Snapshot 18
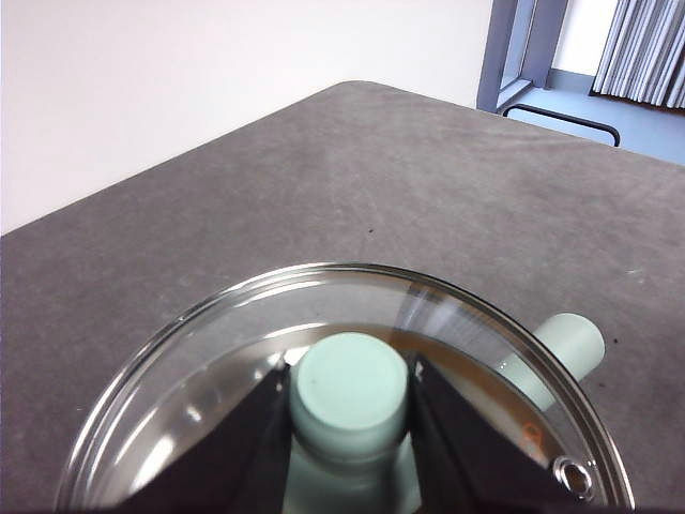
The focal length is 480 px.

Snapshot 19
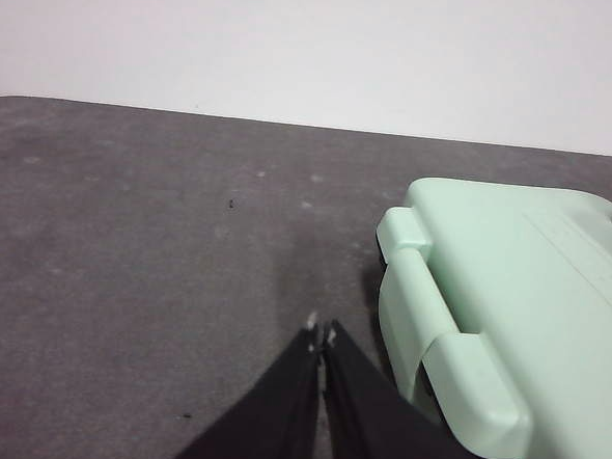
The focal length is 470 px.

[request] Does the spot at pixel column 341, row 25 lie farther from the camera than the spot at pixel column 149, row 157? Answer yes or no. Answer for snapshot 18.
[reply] yes
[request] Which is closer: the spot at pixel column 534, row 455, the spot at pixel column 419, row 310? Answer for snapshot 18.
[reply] the spot at pixel column 534, row 455
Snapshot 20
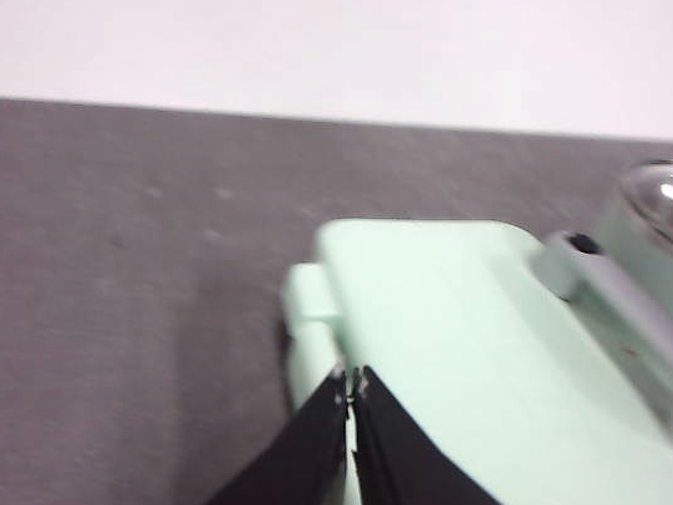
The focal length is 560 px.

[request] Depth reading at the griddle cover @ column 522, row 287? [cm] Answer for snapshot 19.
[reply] approx. 23.7 centimetres
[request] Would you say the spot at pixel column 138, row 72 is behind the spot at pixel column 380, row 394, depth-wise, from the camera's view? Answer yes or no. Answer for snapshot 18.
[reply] yes
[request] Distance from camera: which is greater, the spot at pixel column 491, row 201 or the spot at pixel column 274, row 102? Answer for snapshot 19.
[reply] the spot at pixel column 274, row 102
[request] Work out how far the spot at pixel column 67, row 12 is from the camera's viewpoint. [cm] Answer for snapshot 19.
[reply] approx. 62.0 centimetres
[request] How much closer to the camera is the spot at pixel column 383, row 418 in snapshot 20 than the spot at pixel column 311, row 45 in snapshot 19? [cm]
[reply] 56.5 centimetres
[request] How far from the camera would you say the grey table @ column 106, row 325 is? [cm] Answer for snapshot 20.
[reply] approx. 38.9 centimetres
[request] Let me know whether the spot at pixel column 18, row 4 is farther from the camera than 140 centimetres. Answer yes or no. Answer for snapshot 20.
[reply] no
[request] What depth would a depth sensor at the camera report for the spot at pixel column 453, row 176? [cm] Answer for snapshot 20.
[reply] approx. 67.4 centimetres
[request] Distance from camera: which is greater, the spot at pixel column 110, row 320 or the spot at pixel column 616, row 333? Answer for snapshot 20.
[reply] the spot at pixel column 110, row 320
